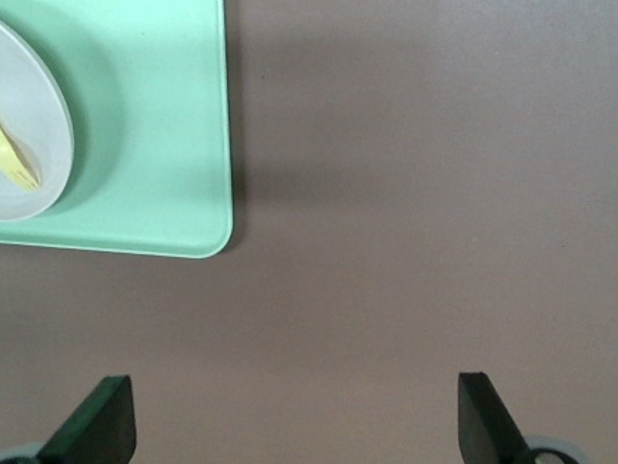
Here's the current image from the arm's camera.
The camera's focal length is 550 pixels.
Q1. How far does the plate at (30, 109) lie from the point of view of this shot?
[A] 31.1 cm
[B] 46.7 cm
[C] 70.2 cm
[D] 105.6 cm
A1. B

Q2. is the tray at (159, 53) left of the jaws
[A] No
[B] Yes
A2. B

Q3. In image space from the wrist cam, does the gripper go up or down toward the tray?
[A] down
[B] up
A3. B

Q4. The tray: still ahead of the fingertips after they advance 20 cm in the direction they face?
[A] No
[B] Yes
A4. B

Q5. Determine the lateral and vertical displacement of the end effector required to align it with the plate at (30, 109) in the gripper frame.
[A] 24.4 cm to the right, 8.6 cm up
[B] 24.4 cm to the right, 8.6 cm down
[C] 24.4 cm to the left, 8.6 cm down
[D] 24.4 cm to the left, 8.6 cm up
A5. D

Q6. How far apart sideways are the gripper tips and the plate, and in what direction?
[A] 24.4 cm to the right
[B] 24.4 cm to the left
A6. B

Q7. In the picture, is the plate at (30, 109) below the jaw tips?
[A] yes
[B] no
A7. B

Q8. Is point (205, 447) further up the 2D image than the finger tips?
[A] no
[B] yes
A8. A

